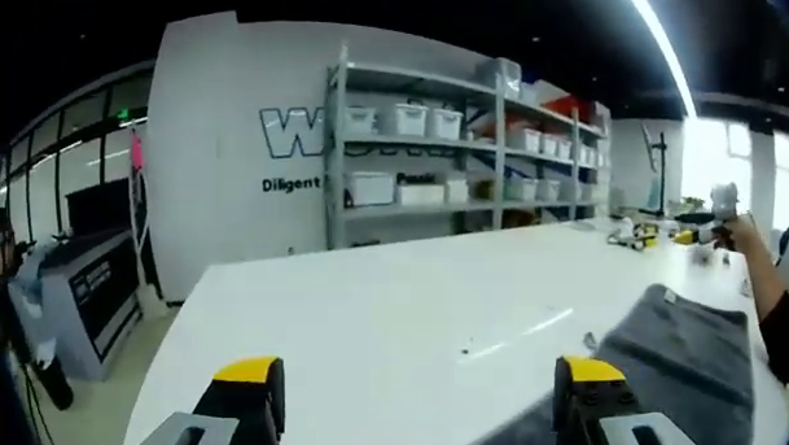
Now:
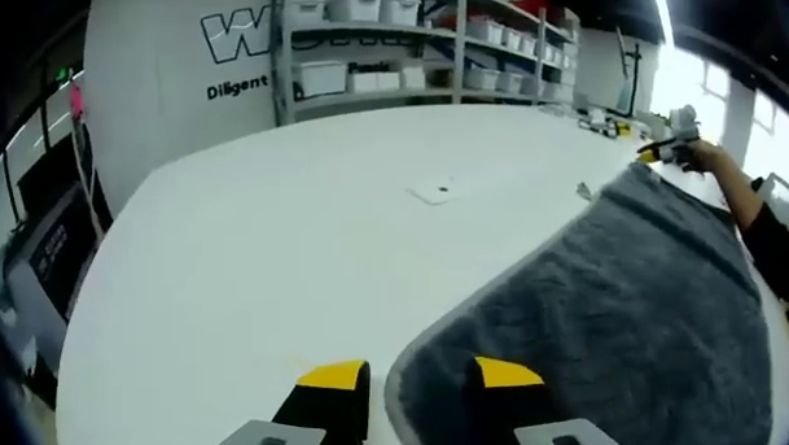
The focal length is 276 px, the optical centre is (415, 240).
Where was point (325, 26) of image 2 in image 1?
[375, 138]
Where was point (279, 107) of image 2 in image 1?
[329, 211]
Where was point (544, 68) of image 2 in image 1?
[580, 170]
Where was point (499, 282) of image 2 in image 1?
[488, 436]
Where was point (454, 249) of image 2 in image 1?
[462, 409]
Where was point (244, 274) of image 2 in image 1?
[308, 409]
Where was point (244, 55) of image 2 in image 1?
[298, 154]
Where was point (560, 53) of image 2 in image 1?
[594, 152]
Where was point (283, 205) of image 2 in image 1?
[336, 353]
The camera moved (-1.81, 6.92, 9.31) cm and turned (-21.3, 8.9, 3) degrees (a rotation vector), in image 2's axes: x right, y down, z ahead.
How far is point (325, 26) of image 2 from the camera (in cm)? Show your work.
Same point in image 1: (375, 138)
Lens distortion: too large to triangulate
Estimated depth ≈ 131.9 cm
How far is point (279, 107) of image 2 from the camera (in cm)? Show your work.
Same point in image 1: (329, 211)
Lens distortion: too large to triangulate
Estimated depth ≈ 187.7 cm
